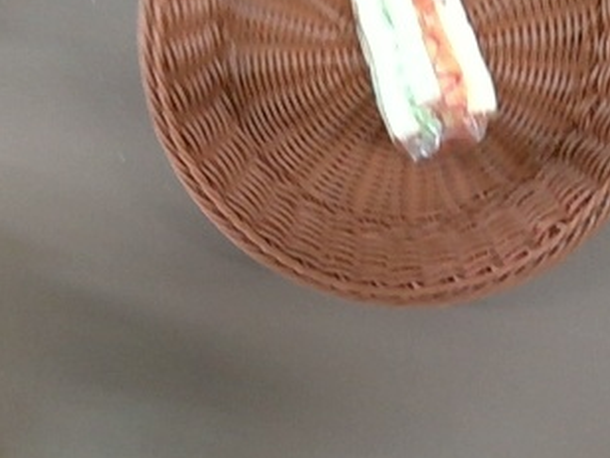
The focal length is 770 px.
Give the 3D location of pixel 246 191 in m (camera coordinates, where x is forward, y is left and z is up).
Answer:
(0.482, 0.036, 0.023)

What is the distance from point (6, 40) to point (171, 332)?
223mm

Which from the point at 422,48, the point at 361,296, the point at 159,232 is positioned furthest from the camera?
the point at 159,232

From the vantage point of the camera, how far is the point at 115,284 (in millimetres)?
554

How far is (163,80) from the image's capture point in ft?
1.467

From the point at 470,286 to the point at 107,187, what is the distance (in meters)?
0.252

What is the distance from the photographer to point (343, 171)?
49.3cm

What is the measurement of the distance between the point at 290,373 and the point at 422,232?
152 mm

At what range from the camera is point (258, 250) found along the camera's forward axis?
471mm

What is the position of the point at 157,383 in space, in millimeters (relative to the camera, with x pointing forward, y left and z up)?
(578, 112, -118)

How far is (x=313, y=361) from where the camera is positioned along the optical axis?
0.553 meters

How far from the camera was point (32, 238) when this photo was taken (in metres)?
0.551

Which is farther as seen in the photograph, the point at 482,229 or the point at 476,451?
the point at 476,451

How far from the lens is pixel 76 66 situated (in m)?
0.505

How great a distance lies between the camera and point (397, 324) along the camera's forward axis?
535mm

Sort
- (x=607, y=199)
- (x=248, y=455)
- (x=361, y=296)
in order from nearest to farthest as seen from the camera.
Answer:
1. (x=607, y=199)
2. (x=361, y=296)
3. (x=248, y=455)

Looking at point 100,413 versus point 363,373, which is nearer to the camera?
point 363,373

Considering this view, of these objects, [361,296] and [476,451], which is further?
[476,451]

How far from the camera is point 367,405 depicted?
560mm

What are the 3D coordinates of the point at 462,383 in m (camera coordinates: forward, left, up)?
(0.544, -0.113, -0.111)

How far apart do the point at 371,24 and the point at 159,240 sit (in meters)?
0.231

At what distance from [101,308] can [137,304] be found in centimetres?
2.8

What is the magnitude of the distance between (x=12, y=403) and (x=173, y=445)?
5.17 inches
